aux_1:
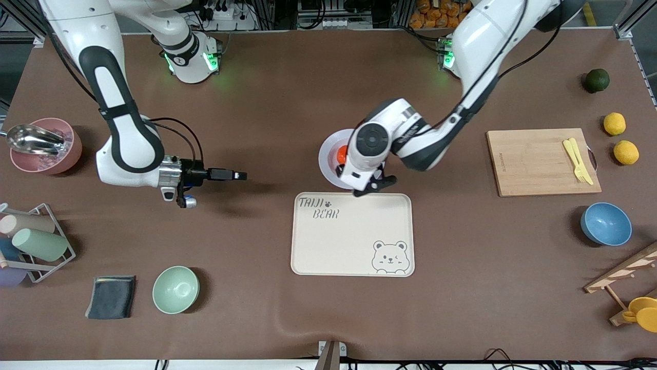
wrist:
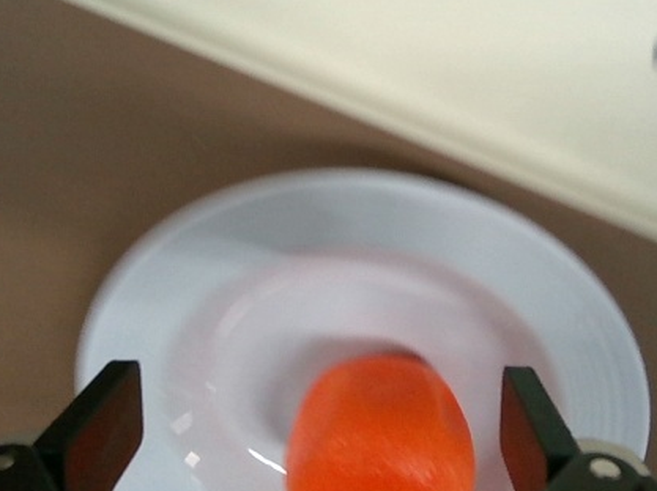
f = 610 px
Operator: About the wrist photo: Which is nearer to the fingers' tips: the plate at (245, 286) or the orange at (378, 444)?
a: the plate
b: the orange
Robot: b: the orange
